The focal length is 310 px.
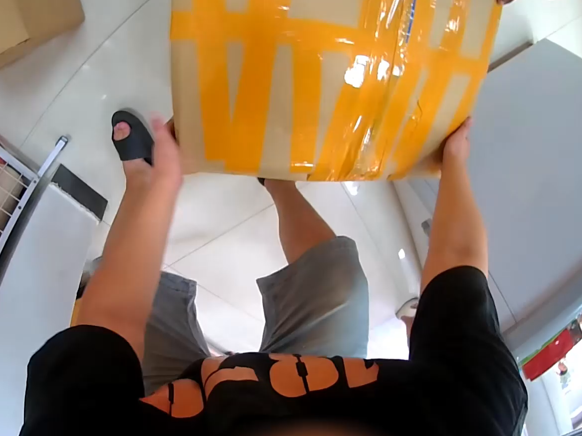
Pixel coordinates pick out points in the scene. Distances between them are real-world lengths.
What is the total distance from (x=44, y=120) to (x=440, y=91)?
1056 mm

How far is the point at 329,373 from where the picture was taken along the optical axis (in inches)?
11.22

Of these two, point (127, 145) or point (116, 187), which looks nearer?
point (127, 145)

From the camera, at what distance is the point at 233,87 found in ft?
1.421

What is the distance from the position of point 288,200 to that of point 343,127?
14.59 inches

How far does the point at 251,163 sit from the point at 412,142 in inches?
12.87

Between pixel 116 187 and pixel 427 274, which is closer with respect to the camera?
pixel 427 274

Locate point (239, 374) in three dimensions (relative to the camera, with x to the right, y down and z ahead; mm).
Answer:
(-46, 155, 273)

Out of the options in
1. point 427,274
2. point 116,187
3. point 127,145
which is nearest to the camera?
point 427,274

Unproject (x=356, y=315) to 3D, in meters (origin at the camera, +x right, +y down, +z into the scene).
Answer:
(0.135, 0.192, 0.581)

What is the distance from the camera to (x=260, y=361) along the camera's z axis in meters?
0.319

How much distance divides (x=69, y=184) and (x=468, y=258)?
107.1 centimetres

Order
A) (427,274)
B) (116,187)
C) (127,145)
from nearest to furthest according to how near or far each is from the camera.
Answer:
(427,274), (127,145), (116,187)

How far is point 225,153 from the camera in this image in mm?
526

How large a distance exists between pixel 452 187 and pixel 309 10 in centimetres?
36.4

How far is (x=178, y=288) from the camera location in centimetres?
63.5

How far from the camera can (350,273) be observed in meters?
0.620

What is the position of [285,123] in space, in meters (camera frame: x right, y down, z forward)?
(-0.006, -0.156, 0.492)

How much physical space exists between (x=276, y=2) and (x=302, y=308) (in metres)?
0.539

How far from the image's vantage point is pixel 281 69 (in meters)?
0.420

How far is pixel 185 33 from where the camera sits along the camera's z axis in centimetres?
36.6

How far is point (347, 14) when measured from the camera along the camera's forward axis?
1.203 feet
